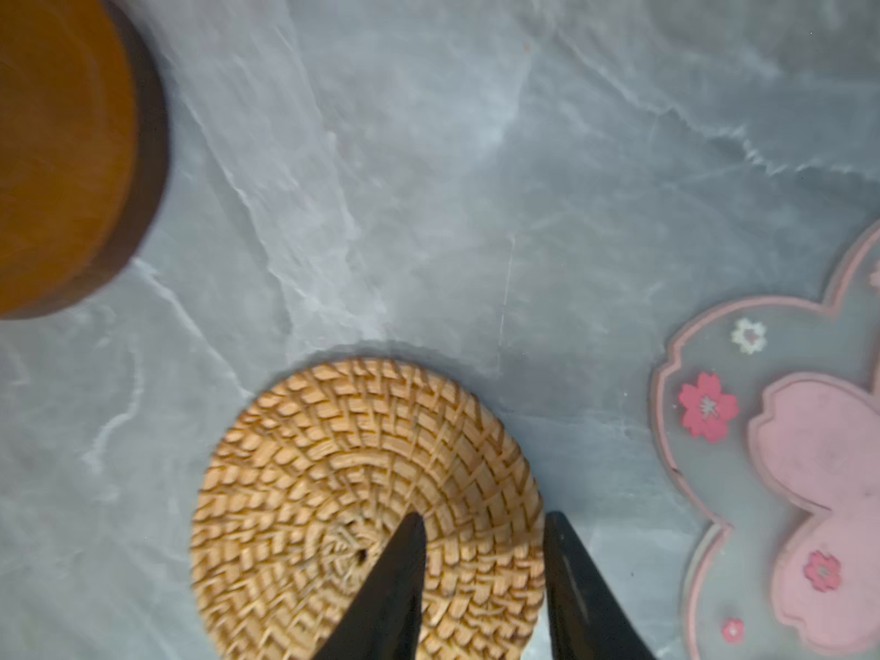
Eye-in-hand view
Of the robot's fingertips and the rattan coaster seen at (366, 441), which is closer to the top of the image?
The rattan coaster seen at (366, 441) is nearer the top of the image than the robot's fingertips.
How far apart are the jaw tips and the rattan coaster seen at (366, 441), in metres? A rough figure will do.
Around 0.04 metres, I'd say.
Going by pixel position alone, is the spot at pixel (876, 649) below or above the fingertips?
The spot at pixel (876, 649) appears below the fingertips in the photo.
